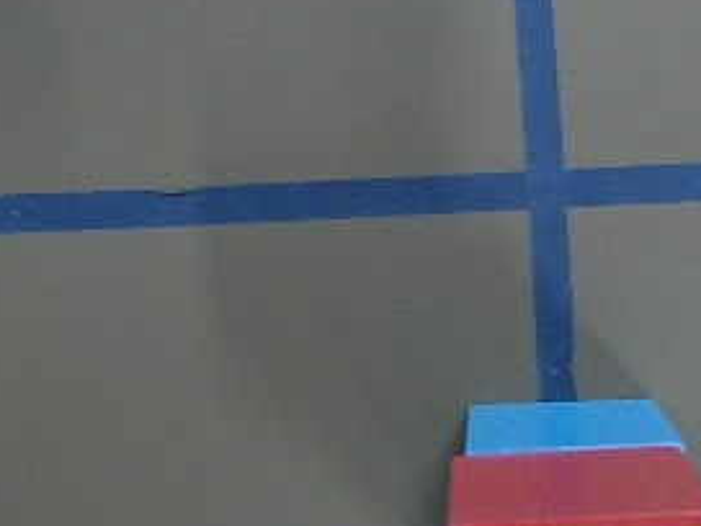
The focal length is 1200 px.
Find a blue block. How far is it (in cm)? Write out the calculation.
Pixel: (586, 424)
Opposite edges: (466, 430), (667, 422)
Span in the image = sqrt((667 - 466)^2 + (430 - 422)^2) = 201 px
Physical span ≈ 4.7 cm
Depth = focal length * physical span / span in the image = 1200 * 4.7 / 201 = 28.1 cm
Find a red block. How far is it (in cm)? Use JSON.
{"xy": [645, 491], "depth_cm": 22.8}
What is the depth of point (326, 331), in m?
0.307
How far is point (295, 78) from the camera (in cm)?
31.0
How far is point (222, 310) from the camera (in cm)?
30.8
